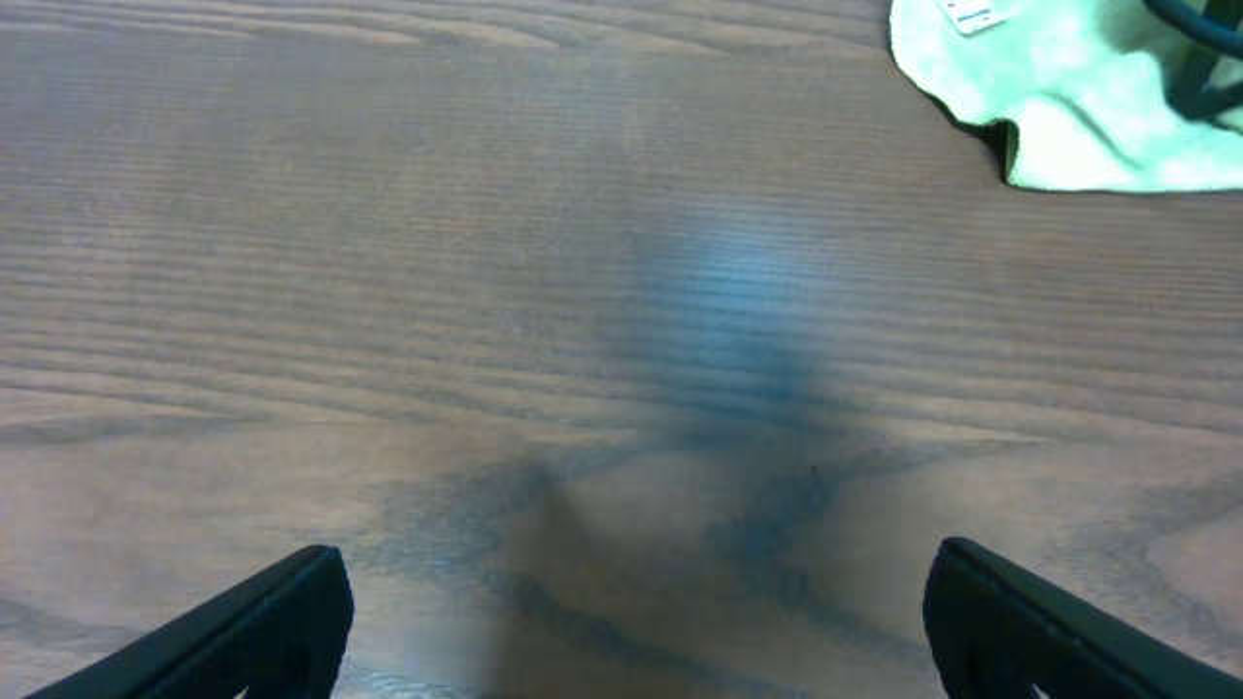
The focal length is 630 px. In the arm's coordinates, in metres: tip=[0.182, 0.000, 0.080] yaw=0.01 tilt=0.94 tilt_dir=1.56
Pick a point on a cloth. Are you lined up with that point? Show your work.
Cloth: pixel (1059, 70)
Spot straight below the gripper: (611, 622)
Error right in the picture ≈ 0.194 m
Error up in the picture ≈ 0.225 m
Picture right, in the arm's axes = (cos(yaw), sin(yaw)) = (cos(0.01), sin(0.01)) = (1.000, 0.010)
Picture up, in the arm's axes = (-sin(yaw), cos(yaw)) = (-0.010, 1.000)
Move = error right · picture right + error up · picture up = 0.194 · (1.000, 0.010) + 0.225 · (-0.010, 1.000) = (0.192, 0.227) m
Target = tip + move = (0.182, 0.000) + (0.192, 0.227) = (0.374, 0.227) m
Length of the move = √(0.192² + 0.227²) = 0.297 m
Lined up (within 0.02 m)? 0.297 ≥ 0.02, so no
